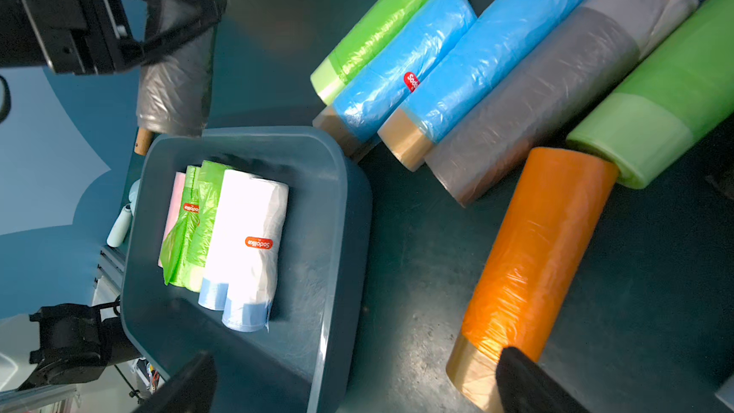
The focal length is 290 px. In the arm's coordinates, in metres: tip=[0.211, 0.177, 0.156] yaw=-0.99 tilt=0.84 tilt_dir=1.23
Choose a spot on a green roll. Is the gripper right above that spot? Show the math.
Green roll: at (680, 87)
Going straight down, the gripper lands at: (461, 315)
Gap right in the image ≈ 0.115 m
Gap up in the image ≈ 0.113 m
Image right, in the arm's axes = (cos(yaw), sin(yaw)) = (cos(-0.99), sin(-0.99)) = (0.549, -0.836)
Image up, in the arm's axes = (-sin(yaw), cos(yaw)) = (0.836, 0.549)
Move = gap right * image right + gap up * image up = 0.115 * (0.549, -0.836) + 0.113 * (0.836, 0.549) = (0.158, -0.034) m
Target = tip + move = (0.211, 0.177) + (0.158, -0.034) = (0.369, 0.143) m
Distance to move = sqrt(0.158^2 + (-0.034)^2) = 0.162 m
Lined up (within 0.02 m)? 0.162 >= 0.02, so no
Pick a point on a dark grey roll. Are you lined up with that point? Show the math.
Dark grey roll: at (637, 7)
Going straight down, the gripper lands at: (461, 315)
Gap right in the image ≈ 0.107 m
Gap up in the image ≈ 0.159 m
Image right, in the arm's axes = (cos(yaw), sin(yaw)) = (cos(-0.99), sin(-0.99)) = (0.549, -0.836)
Image up, in the arm's axes = (-sin(yaw), cos(yaw)) = (0.836, 0.549)
Move = gap right * image right + gap up * image up = 0.107 * (0.549, -0.836) + 0.159 * (0.836, 0.549) = (0.192, -0.002) m
Target = tip + move = (0.211, 0.177) + (0.192, -0.002) = (0.403, 0.175) m
Distance to move = sqrt(0.192^2 + (-0.002)^2) = 0.192 m
Lined up (within 0.02 m)? 0.192 >= 0.02, so no
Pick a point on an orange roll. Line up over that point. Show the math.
Orange roll: at (566, 182)
Going straight down, the gripper lands at: (461, 315)
Gap right in the image ≈ 0.069 m
Gap up in the image ≈ 0.077 m
Image right, in the arm's axes = (cos(yaw), sin(yaw)) = (cos(-0.99), sin(-0.99)) = (0.549, -0.836)
Image up, in the arm's axes = (-sin(yaw), cos(yaw)) = (0.836, 0.549)
Move = gap right * image right + gap up * image up = 0.069 * (0.549, -0.836) + 0.077 * (0.836, 0.549) = (0.102, -0.015) m
Target = tip + move = (0.211, 0.177) + (0.102, -0.015) = (0.313, 0.162) m
Distance to move = sqrt(0.102^2 + (-0.015)^2) = 0.103 m
Already lined up (within 0.02 m)? 0.103 >= 0.02, so no
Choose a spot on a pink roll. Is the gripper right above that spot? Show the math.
Pink roll: at (175, 202)
Going straight down, the gripper lands at: (461, 315)
Gap right in the image ≈ -0.361 m
Gap up in the image ≈ 0.113 m
Image right, in the arm's axes = (cos(yaw), sin(yaw)) = (cos(-0.99), sin(-0.99)) = (0.549, -0.836)
Image up, in the arm's axes = (-sin(yaw), cos(yaw)) = (0.836, 0.549)
Move = gap right * image right + gap up * image up = -0.361 * (0.549, -0.836) + 0.113 * (0.836, 0.549) = (-0.104, 0.364) m
Target = tip + move = (0.211, 0.177) + (-0.104, 0.364) = (0.107, 0.541) m
Distance to move = sqrt((-0.104)^2 + 0.364^2) = 0.379 m
Lined up (within 0.02 m)? 0.379 >= 0.02, so no
